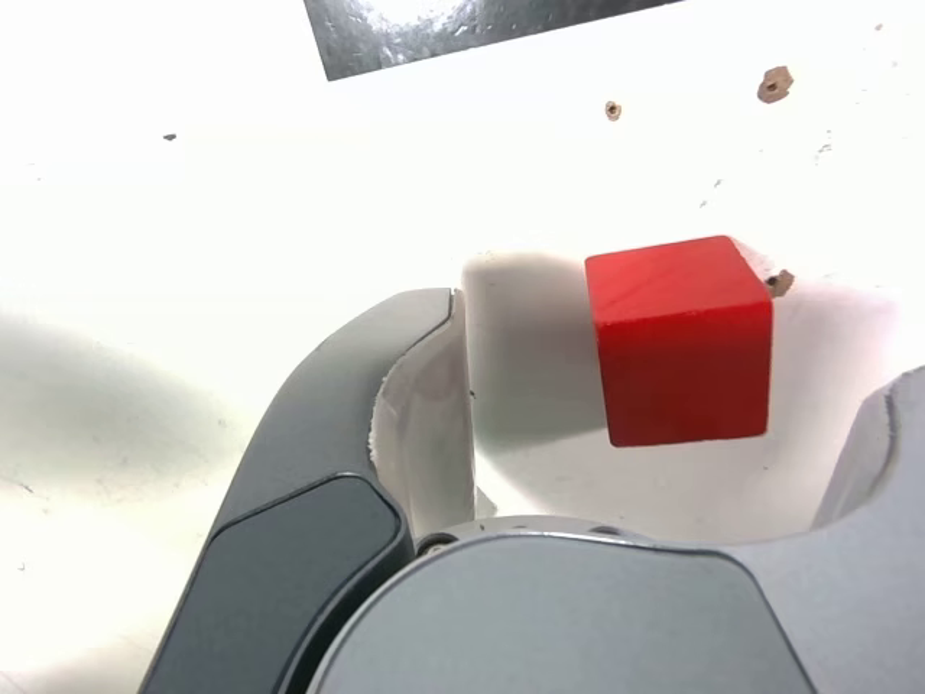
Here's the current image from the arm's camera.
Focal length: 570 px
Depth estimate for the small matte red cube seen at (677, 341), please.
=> approx. 13.2 cm
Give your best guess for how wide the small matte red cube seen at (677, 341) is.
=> approx. 3.9 cm
